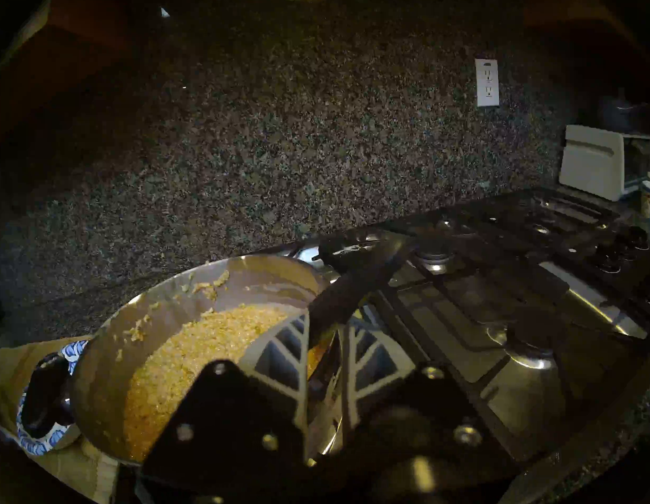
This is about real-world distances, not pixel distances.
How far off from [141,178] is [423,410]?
24.22 inches

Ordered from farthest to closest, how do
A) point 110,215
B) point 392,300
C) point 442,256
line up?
point 110,215
point 442,256
point 392,300

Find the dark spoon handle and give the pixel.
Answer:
(342, 301)

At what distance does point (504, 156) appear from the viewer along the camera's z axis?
622 millimetres

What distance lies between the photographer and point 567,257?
0.340 meters

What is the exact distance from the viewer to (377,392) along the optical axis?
6.8 cm

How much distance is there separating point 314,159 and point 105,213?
18.52 inches

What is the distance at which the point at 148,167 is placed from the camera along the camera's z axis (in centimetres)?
47.9

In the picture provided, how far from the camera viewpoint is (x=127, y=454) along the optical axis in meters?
0.132

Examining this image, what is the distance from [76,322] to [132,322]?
42.2cm

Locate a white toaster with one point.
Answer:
(591, 161)

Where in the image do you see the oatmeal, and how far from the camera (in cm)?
(197, 356), 22.1 cm

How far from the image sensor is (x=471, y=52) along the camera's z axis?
1.621 feet

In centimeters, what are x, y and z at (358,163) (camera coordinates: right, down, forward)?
(7.4, -19.7, 56.2)

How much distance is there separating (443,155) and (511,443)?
59.6cm

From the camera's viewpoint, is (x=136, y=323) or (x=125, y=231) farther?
(x=125, y=231)

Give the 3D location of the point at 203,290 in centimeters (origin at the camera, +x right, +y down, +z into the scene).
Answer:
(-13.0, 4.2, 26.7)

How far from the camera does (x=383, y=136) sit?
54.7 cm

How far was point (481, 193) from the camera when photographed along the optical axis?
65.7 cm

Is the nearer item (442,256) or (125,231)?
(442,256)
